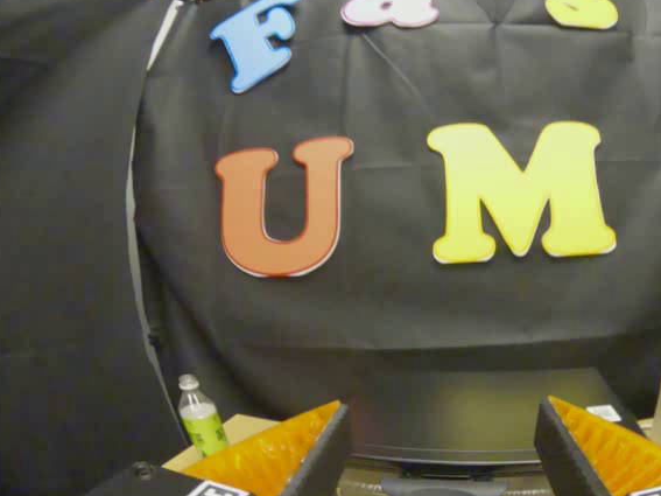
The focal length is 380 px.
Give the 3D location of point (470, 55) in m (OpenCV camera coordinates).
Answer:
(0.265, -0.488, 0.692)

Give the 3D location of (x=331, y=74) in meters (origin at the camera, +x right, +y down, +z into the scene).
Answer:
(-0.025, -0.446, 0.787)

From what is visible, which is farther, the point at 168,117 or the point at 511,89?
the point at 168,117

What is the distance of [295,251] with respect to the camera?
740mm

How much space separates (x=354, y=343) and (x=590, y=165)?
59.0cm

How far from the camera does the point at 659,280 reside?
48.8 centimetres

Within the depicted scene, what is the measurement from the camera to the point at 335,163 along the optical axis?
745 mm

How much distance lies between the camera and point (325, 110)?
30.69 inches

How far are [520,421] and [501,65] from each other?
767mm

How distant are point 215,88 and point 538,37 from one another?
2.593ft

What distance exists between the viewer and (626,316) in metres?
0.505

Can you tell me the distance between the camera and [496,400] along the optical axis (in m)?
0.355

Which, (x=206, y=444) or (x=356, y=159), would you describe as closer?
(x=206, y=444)

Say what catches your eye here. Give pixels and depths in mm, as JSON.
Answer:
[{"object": "green bottle", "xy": [201, 416], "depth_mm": 485}, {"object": "black toaster oven", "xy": [451, 470], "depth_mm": 254}]

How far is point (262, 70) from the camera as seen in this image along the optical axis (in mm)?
848

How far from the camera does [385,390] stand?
43.9 centimetres

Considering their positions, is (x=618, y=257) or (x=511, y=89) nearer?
(x=618, y=257)

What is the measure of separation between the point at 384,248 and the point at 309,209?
0.570 ft
